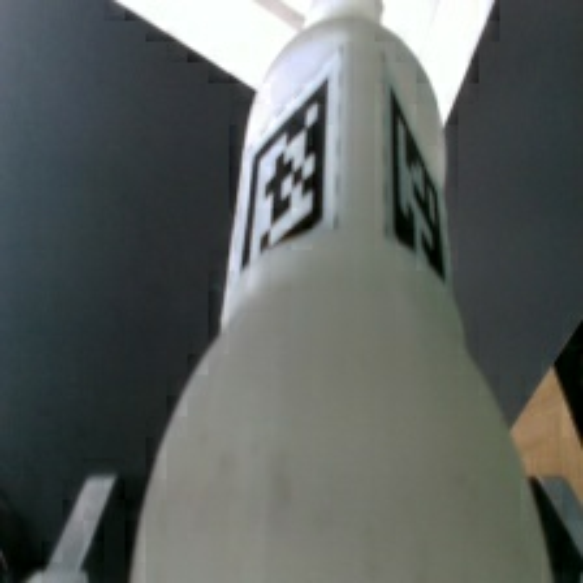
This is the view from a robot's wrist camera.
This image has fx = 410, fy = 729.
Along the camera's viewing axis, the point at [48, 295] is 265 millimetres out.
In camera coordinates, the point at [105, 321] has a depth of 273 millimetres.
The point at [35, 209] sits 240 millimetres from the camera.
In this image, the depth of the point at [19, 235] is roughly 247 millimetres.
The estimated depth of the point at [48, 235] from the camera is 247 millimetres.
